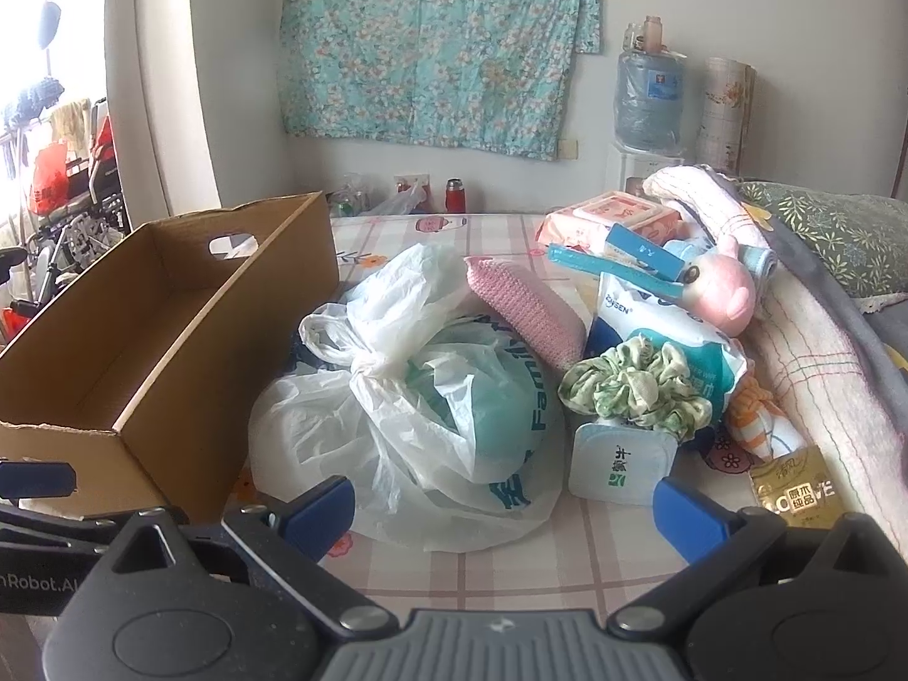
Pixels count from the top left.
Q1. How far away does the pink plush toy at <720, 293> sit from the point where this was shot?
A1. about 36.6 cm

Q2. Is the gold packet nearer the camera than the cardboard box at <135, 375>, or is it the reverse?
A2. the gold packet

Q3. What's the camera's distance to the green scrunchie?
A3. about 28.1 cm

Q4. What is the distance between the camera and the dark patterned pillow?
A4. about 45.9 cm

